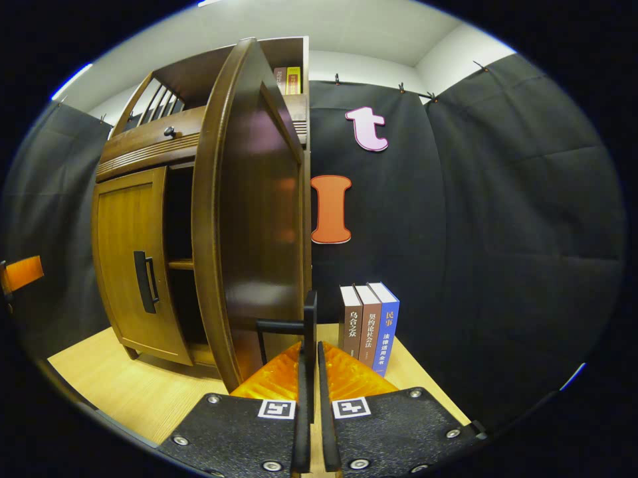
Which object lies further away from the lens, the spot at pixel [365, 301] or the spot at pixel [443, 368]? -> the spot at pixel [443, 368]
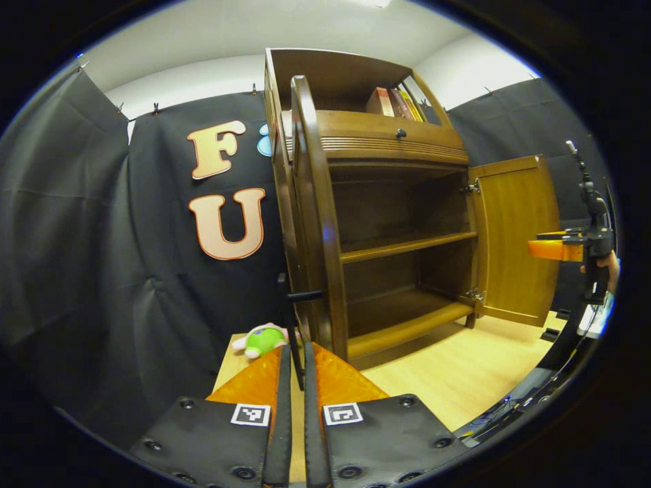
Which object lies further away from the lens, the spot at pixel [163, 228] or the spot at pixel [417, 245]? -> the spot at pixel [163, 228]
